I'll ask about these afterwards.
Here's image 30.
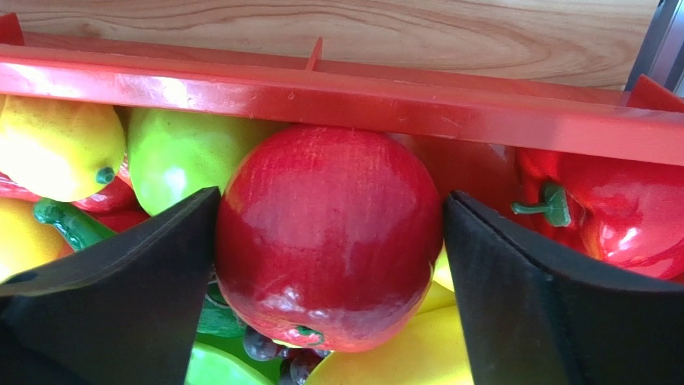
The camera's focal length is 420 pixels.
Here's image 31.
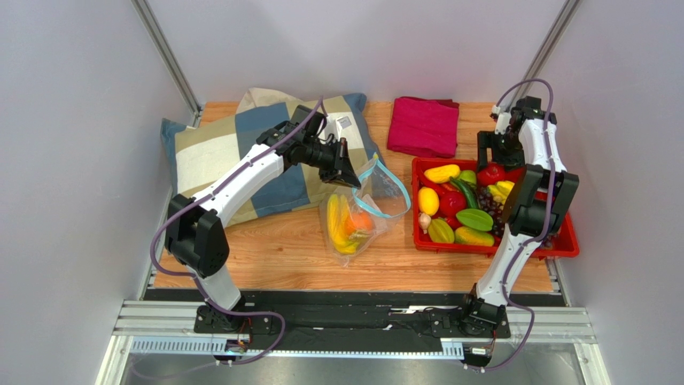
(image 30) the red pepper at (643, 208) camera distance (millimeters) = 153
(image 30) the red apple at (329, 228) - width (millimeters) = 72
